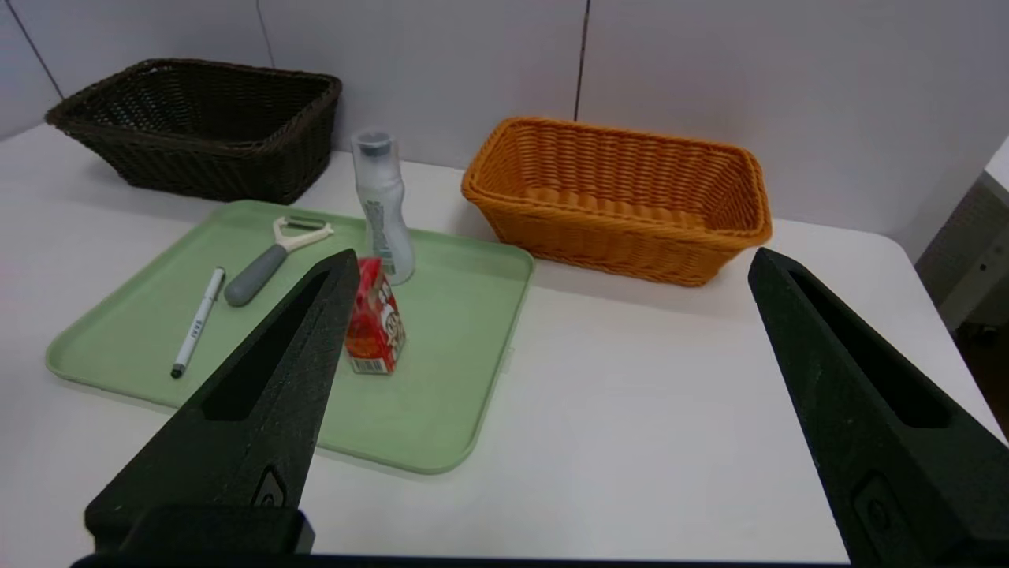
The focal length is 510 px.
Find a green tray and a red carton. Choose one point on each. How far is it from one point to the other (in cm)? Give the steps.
Green tray: pixel (404, 419), depth ≈ 40.0 cm
Red carton: pixel (376, 336), depth ≈ 39.8 cm
Offset across the image ≈ 6.9 cm
Depth offset = 40.0 - 39.8 = 0.2 cm
Total distance = sqrt(offset across the image^2 + depth offset^2) = sqrt(6.9^2 + 0.2^2) = 6.9 cm
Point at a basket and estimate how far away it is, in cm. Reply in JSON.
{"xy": [218, 121], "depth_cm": 71.8}
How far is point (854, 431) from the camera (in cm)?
7.9
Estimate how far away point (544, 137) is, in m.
0.616
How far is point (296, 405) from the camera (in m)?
0.084
